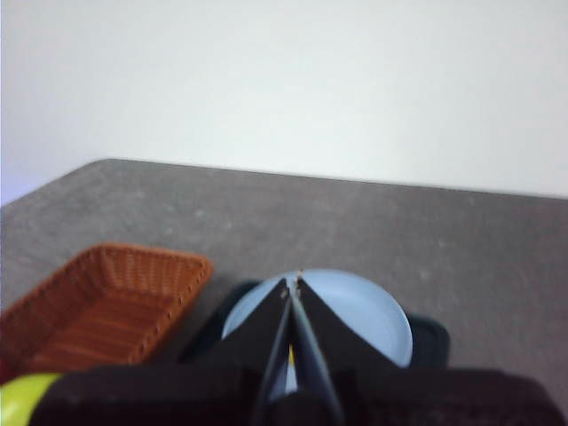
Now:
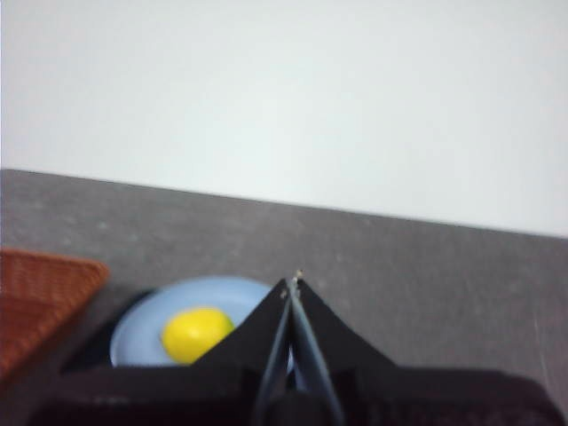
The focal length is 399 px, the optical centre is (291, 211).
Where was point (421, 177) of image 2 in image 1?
[535, 147]
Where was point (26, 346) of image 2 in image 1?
[146, 346]
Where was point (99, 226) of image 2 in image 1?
[196, 214]
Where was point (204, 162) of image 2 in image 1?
[290, 143]
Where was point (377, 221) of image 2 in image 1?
[482, 198]
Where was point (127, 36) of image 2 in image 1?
[209, 20]
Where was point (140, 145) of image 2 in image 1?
[227, 130]
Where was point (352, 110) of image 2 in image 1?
[452, 75]
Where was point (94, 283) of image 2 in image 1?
[199, 278]
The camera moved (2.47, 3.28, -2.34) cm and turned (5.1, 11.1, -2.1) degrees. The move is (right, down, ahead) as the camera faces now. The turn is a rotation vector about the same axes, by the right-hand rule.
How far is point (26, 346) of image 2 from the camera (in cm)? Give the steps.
Same point in image 1: (146, 346)
Lens distortion: small
With the camera's turn undone = (146, 346) rotated by (-5.1, -11.1, 2.1) degrees = (36, 395)
Shift in y = 395 - 346 = 49 px
Pixels from centre = 395 - 211 = 184 px
Depth = (focal length × move down - pixels from centre × move ahead) / shift = (399 × 3.28 - 184 × (-2.34)) / 49 = (1308.72 - (-430.56)) / 49 = 1739.28 / 49 = 35.5 cm
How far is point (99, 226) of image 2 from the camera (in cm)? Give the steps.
Same point in image 1: (196, 214)
Lens distortion: small
With the camera's turn undone = (196, 214) rotated by (-5.1, -11.1, 2.1) degrees = (108, 246)
Shift in y = 246 - 226 = 20 px
Pixels from centre = 246 - 211 = 35 px
Depth = (focal length × move down - pixels from centre × move ahead) / shift = (399 × 3.28 - 35 × (-2.34)) / 20 = (1308.72 - (-81.9)) / 20 = 1390.62 / 20 = 69.5 cm
